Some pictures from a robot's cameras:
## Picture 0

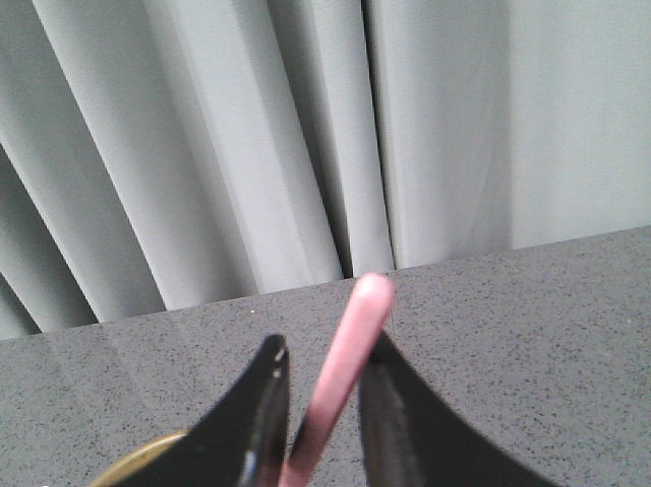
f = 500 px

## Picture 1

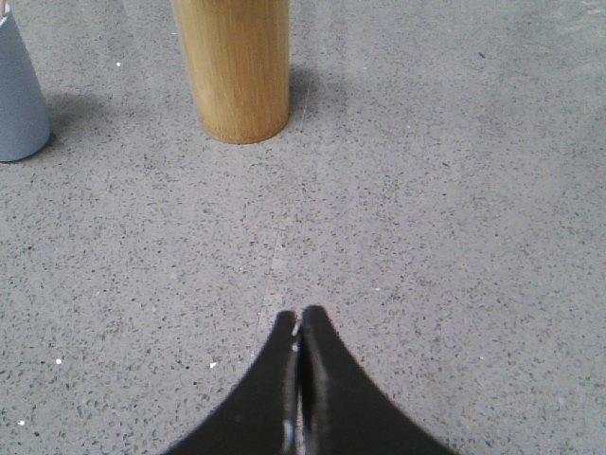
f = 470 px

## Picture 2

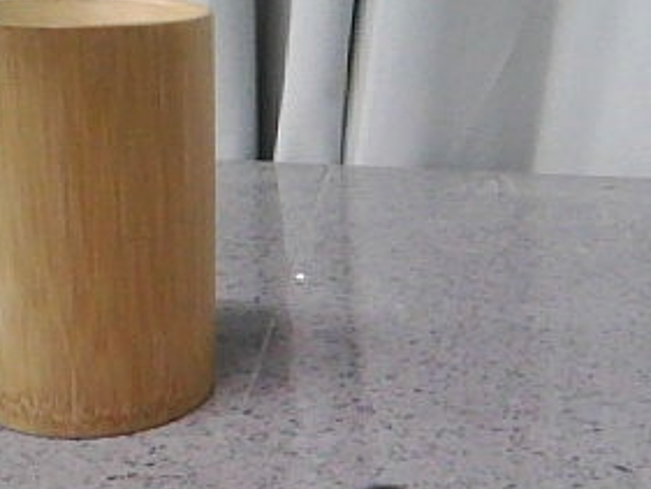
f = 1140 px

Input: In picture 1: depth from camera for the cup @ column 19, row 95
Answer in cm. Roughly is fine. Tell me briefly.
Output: Maybe 34 centimetres.
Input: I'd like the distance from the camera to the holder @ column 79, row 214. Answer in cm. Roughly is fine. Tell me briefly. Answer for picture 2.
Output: Looks like 34 centimetres.
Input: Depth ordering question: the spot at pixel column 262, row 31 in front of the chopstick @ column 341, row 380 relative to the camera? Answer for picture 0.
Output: no
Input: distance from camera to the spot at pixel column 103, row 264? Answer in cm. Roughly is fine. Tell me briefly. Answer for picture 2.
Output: Depth: 34 centimetres.
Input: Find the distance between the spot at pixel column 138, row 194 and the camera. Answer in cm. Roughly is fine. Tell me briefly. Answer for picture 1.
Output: 35 centimetres.
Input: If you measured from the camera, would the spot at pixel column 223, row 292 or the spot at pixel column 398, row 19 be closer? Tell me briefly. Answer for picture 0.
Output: Should be the spot at pixel column 398, row 19.
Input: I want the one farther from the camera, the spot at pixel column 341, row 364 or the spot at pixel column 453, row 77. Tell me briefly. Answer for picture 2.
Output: the spot at pixel column 453, row 77
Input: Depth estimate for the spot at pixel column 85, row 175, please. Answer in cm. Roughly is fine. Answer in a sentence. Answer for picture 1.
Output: I'd say 36 centimetres.
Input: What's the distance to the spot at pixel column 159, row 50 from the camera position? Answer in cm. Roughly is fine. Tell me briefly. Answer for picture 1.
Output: Roughly 48 centimetres from the viewpoint.
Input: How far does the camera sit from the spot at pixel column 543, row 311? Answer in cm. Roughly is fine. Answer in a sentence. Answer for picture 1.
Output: The depth is 29 centimetres.
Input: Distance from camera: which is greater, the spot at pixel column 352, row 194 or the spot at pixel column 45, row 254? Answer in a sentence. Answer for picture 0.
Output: The spot at pixel column 45, row 254 is farther.
